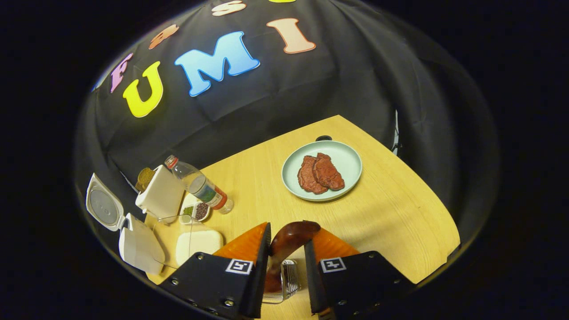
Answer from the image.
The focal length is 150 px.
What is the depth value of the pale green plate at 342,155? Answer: About 36.4 cm
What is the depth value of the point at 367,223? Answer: About 22.2 cm
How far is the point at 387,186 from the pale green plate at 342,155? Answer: About 15.3 cm
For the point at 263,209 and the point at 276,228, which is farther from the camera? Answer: The point at 263,209
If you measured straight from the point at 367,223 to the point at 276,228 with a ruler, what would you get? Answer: About 19.2 cm
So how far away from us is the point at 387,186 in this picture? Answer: About 25.8 cm
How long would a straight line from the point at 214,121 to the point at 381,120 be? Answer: About 88.0 cm
